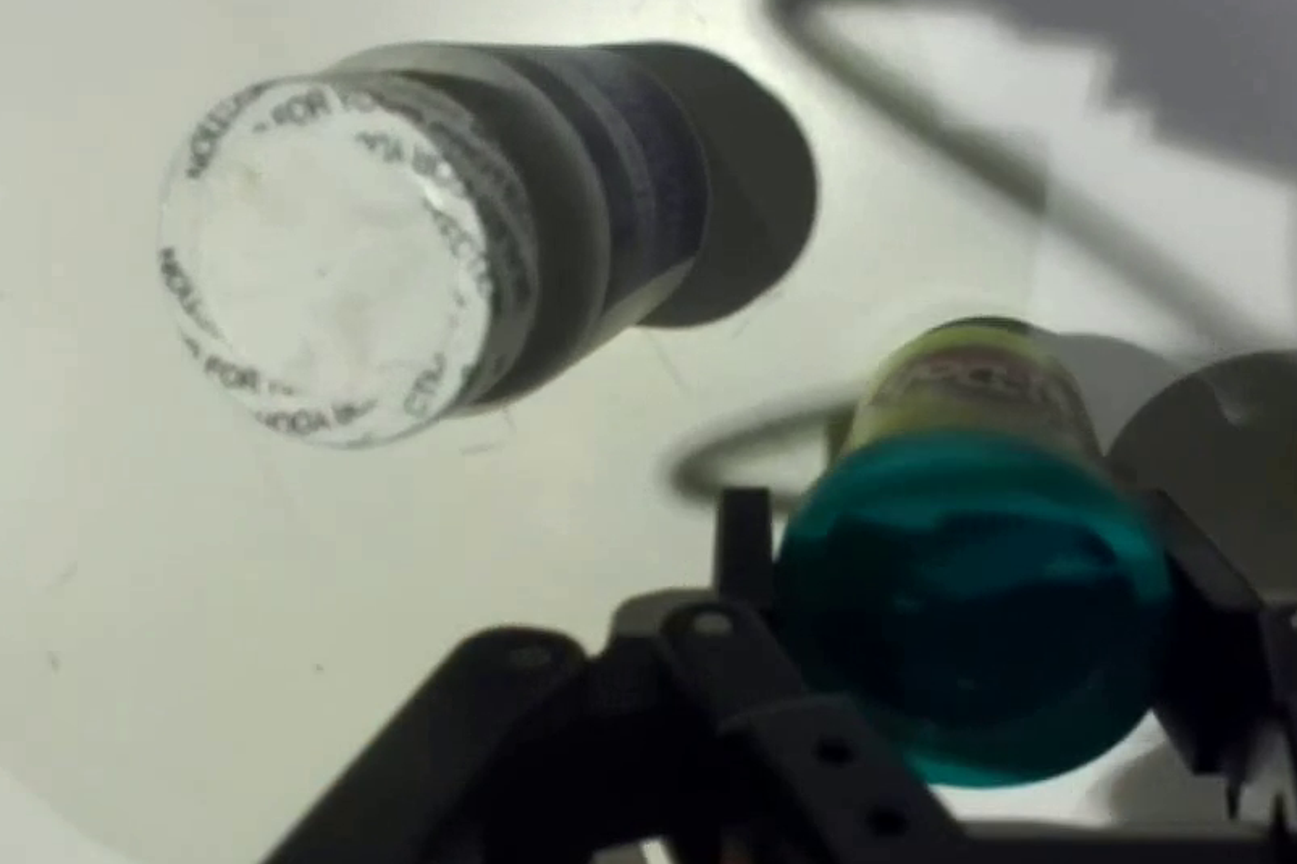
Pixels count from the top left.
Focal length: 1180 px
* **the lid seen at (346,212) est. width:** 4.1 cm
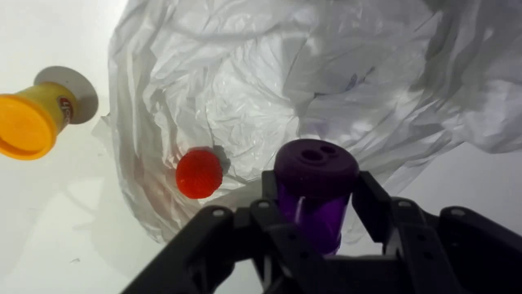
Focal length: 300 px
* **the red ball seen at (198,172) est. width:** 4.2 cm
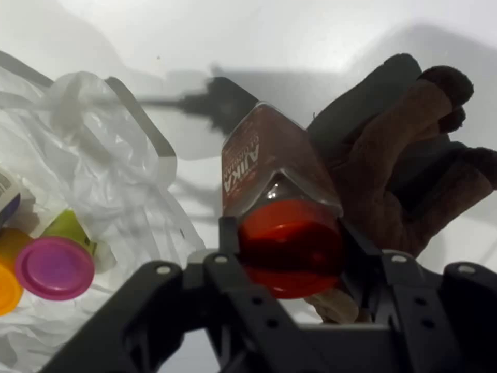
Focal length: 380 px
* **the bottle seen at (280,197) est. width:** 4.8 cm
